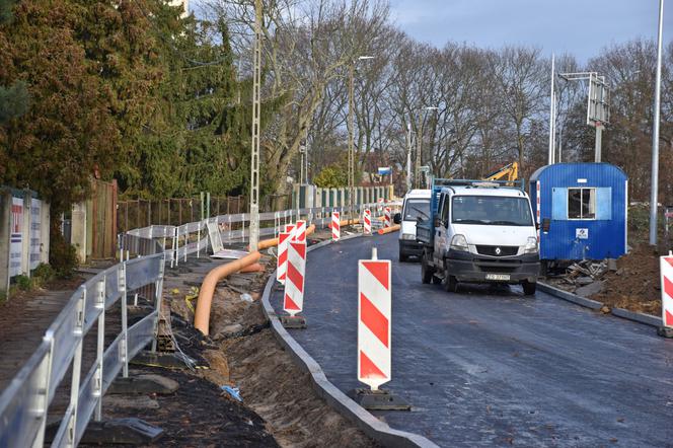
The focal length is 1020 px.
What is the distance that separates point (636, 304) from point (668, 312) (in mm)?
3820

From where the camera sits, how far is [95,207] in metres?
28.1

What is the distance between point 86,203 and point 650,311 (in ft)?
48.4

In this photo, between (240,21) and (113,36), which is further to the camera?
(240,21)

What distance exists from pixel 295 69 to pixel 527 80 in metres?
25.1

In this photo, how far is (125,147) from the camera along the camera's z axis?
24.8m

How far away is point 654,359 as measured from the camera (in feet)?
41.5

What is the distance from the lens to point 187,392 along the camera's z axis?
31.7 ft

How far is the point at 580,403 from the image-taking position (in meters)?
9.41

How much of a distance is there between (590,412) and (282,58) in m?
50.0

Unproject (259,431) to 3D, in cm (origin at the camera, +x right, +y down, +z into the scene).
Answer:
(-65, 177, 873)

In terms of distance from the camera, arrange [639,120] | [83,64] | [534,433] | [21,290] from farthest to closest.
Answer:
[639,120] > [83,64] > [21,290] > [534,433]

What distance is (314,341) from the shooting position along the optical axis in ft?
46.3

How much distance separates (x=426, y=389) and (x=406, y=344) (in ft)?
11.9

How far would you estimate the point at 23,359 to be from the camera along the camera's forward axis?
36.0 ft

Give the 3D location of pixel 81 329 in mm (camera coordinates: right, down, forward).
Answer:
(-1503, 624, 6035)

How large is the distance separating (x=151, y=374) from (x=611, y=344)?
7066mm

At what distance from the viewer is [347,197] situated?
78312 millimetres

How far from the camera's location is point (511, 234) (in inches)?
853

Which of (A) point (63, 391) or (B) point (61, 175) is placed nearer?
(A) point (63, 391)

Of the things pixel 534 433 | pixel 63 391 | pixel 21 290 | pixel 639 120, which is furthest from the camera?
pixel 639 120

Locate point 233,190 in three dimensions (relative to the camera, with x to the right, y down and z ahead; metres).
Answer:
(-5.05, -1.67, 50.28)

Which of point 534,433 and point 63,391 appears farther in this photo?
point 534,433
